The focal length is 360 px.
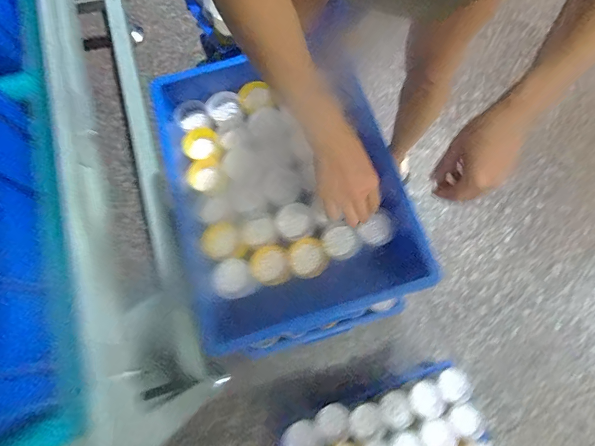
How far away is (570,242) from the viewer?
0.974 m

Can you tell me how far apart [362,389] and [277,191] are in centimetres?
51.2

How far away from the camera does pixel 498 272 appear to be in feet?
3.121

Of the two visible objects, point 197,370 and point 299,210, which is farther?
point 197,370

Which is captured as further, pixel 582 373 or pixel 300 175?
pixel 582 373

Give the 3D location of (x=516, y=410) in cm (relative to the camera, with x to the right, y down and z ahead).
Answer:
(51.5, 44.0, 86.0)

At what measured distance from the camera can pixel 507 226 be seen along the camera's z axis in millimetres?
983

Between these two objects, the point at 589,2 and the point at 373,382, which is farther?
the point at 373,382

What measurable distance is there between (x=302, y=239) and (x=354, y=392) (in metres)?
0.434

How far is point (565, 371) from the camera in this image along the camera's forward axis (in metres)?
0.887

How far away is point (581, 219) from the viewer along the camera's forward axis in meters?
0.996

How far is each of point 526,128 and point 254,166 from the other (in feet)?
1.397

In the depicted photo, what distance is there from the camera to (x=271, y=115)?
0.646 metres

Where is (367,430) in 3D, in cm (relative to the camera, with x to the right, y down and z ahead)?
(12.9, 38.0, 68.3)

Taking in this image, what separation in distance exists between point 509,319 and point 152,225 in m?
0.895

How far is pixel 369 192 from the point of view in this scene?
44.4 centimetres

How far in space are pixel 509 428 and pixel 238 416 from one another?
62.1cm

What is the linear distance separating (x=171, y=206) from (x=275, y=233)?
1.062ft

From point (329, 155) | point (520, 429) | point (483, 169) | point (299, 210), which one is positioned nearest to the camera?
point (483, 169)

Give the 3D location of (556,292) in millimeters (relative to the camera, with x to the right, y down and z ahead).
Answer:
(676, 180, 934)

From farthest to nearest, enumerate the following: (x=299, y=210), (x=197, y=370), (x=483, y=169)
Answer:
(x=197, y=370)
(x=299, y=210)
(x=483, y=169)

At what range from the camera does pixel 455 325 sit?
0.910 metres

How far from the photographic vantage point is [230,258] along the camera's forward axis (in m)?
0.611
